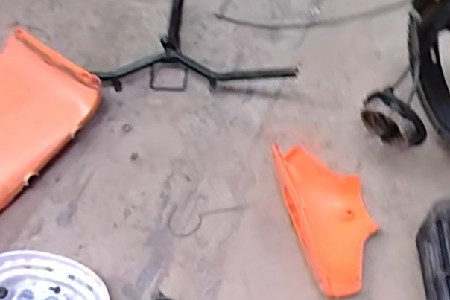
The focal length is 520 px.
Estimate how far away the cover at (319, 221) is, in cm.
92.4
